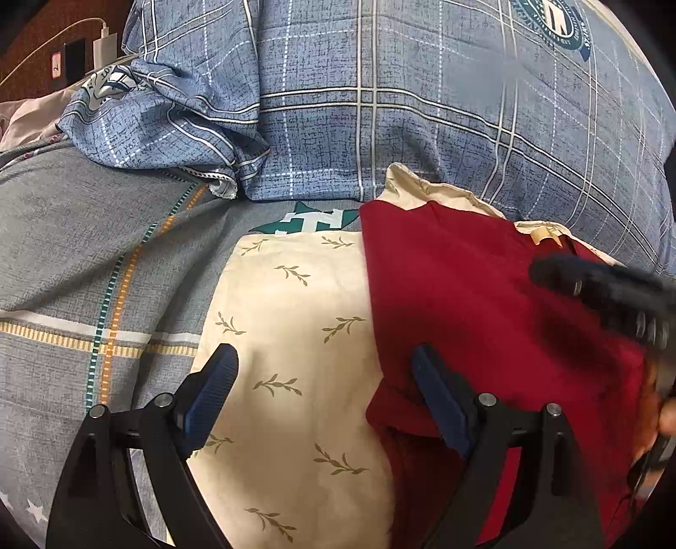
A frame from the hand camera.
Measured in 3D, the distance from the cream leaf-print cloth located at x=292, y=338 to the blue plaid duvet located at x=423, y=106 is 22.8 centimetres.
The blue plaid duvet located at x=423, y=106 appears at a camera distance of 19.2 centimetres.
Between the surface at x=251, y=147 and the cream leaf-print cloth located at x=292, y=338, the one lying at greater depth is the surface at x=251, y=147.
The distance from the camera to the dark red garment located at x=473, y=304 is 14.0 centimetres.
